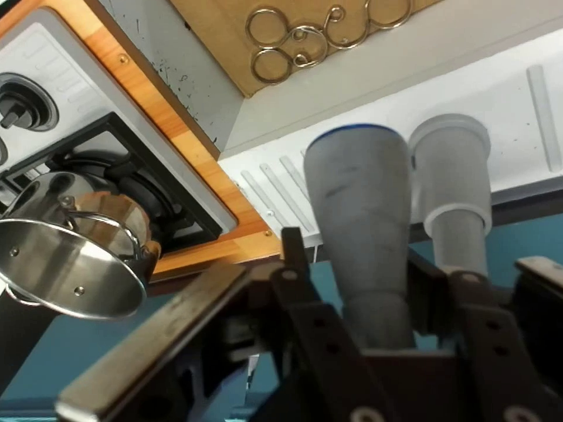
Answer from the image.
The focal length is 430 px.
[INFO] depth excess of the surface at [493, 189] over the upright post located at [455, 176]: 0.056 m.
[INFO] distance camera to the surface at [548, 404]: 0.075 m.
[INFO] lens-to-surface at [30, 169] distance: 0.355 m.
